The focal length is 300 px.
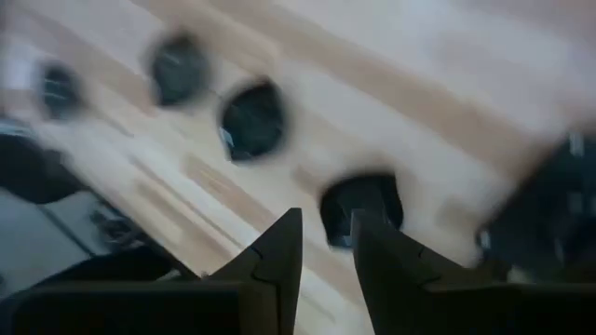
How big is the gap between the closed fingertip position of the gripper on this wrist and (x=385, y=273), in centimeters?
3.6

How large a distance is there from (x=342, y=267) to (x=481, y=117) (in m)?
0.218

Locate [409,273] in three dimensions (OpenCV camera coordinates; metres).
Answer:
(0.023, 0.022, 0.064)

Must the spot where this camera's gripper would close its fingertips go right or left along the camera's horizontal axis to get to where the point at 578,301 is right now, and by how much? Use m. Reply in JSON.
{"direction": "right", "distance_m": 0.023}

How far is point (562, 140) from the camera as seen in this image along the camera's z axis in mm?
256

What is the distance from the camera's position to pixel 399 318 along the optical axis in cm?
6.9

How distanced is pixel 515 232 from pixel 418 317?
26.5cm

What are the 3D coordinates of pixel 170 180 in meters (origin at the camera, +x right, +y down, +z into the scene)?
(-0.184, 0.015, 0.440)

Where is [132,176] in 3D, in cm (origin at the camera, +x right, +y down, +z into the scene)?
(-25.6, 1.0, 46.9)

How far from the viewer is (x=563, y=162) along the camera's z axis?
0.243m

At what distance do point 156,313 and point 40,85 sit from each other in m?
0.642

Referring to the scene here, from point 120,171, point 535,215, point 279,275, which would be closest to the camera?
point 279,275

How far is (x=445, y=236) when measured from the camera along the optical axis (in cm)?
30.9

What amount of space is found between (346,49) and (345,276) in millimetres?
256

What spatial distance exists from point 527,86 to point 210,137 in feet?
1.119

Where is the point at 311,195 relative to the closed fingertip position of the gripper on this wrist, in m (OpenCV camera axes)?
(0.005, 0.012, 0.249)

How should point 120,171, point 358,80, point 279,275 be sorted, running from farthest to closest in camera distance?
1. point 120,171
2. point 358,80
3. point 279,275

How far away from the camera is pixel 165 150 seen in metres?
0.432

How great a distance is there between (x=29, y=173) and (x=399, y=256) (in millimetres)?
710

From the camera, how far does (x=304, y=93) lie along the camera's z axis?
1.104 ft

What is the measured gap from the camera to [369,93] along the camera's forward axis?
310 millimetres

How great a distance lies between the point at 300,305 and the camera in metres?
0.396

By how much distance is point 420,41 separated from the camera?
282 mm

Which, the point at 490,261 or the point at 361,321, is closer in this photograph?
the point at 490,261

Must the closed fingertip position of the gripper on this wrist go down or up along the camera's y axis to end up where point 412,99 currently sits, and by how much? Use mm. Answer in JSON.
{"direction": "up", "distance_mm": 87}

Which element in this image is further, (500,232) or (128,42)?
(128,42)
